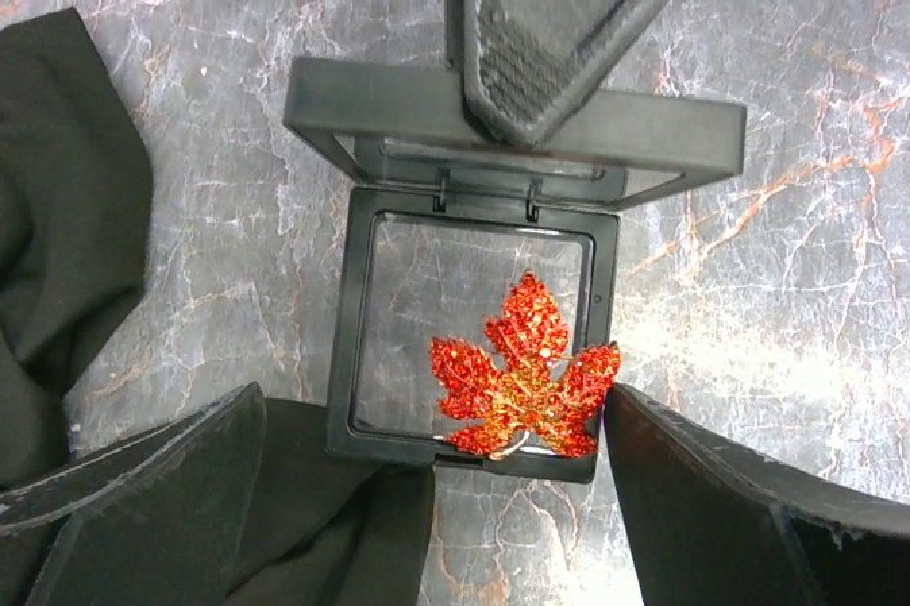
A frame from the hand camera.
Query: Is the cloth at (x=8, y=181) found on the right side of the jaws from the camera's view? (Y/N)
Result: N
Query: gripper pushed 10 cm where it points... still short of the cloth at (x=8, y=181)? (Y/N)
Result: N
